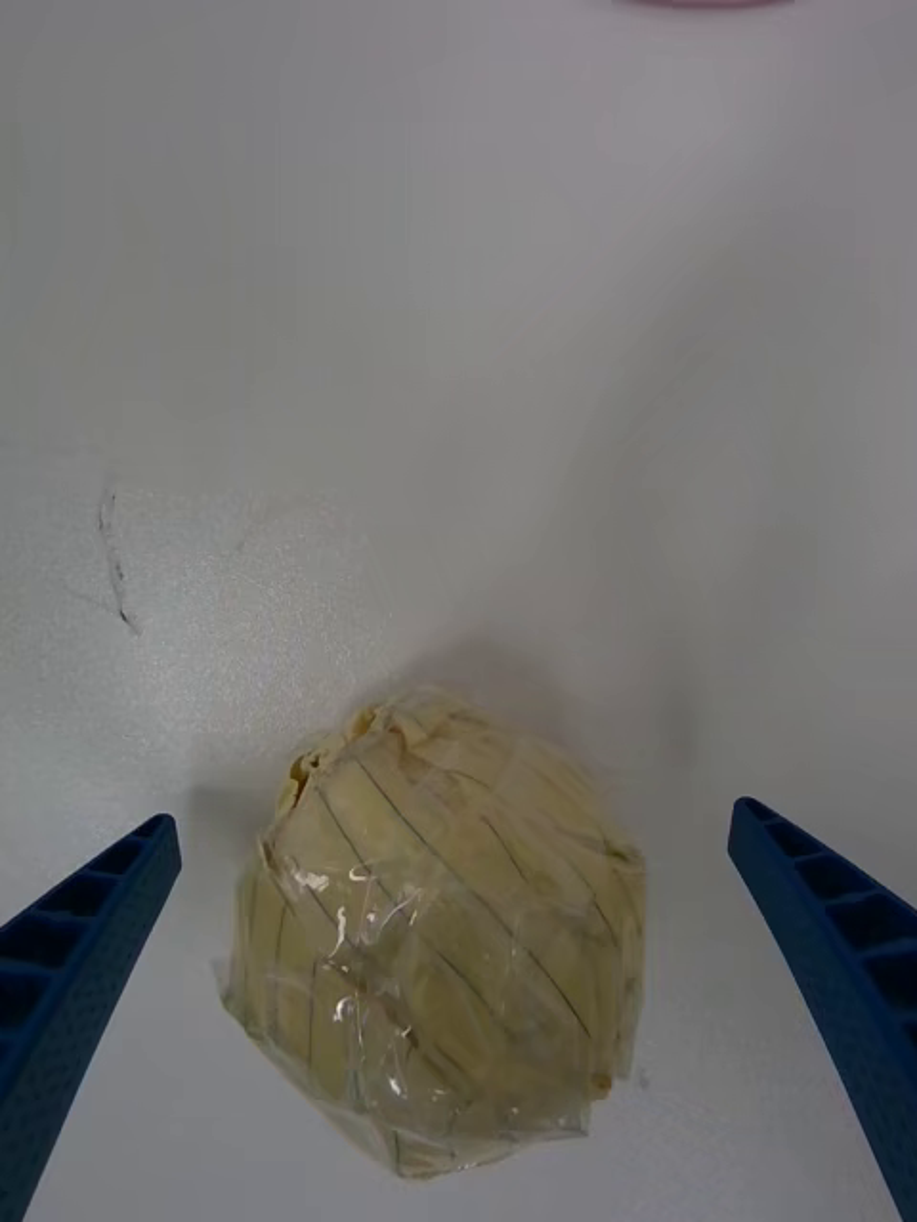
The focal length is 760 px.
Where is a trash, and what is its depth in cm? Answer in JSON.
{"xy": [440, 936], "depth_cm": 9.3}
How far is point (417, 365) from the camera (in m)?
0.14
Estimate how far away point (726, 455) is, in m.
0.14
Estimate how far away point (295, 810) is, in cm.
10.9
